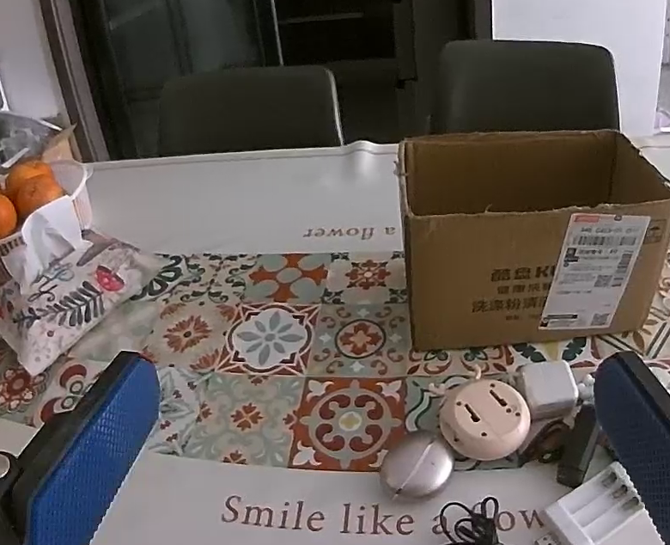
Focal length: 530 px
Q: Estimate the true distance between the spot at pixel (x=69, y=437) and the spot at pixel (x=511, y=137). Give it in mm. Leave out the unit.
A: 495
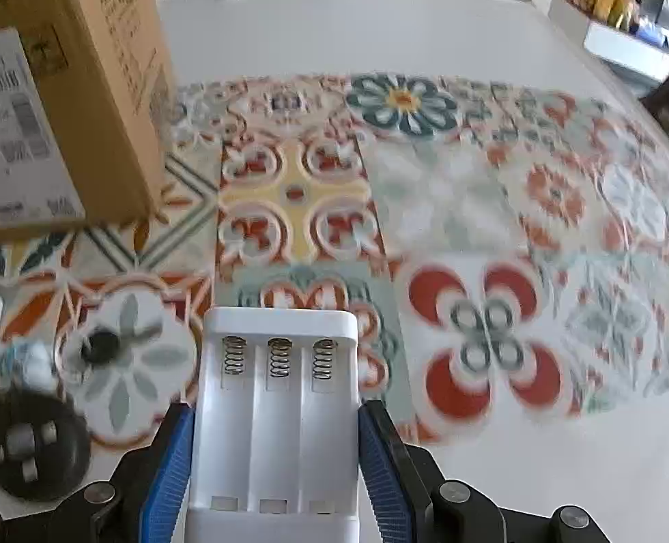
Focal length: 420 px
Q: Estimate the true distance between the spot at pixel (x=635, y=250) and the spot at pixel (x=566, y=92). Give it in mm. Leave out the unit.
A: 204
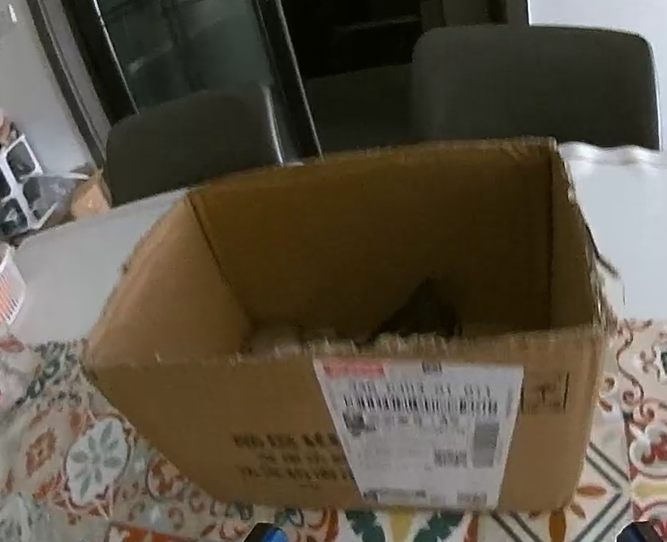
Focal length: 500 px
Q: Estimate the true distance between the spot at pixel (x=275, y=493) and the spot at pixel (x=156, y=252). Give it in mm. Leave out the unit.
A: 161
